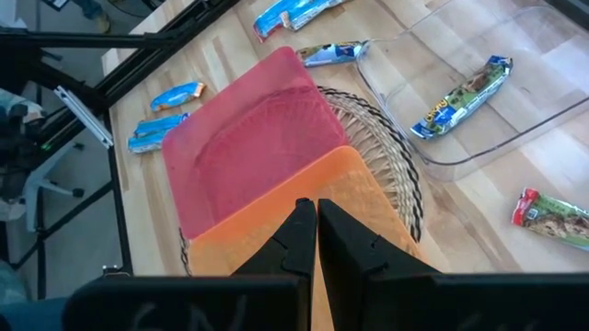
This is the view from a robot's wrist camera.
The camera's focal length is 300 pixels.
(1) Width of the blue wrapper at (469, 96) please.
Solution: I'd put it at 3.4 cm.
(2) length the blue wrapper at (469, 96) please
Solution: Approximately 13.3 cm.
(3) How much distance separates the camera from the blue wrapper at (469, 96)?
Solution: Maybe 34.5 cm.
